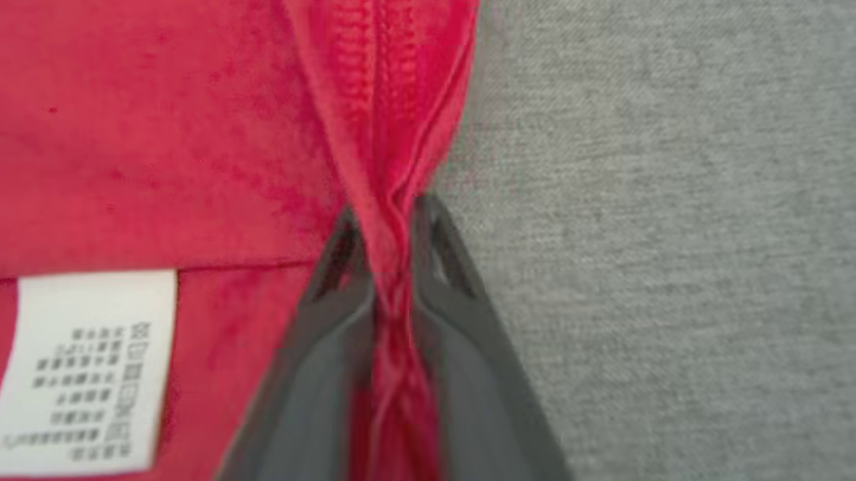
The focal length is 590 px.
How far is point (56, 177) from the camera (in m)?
0.099
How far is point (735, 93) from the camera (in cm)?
11.0
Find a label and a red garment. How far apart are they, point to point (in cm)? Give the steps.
Label: at (72, 424), depth ≈ 8.7 cm
Red garment: at (78, 65), depth ≈ 10.2 cm
Offset across the image ≈ 5.7 cm
Depth offset = 10.2 − 8.7 = 1.5 cm
Total distance = √(offset across the image² + depth offset²) = √(5.7² + 1.5²) = 5.9 cm
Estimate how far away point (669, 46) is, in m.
0.114
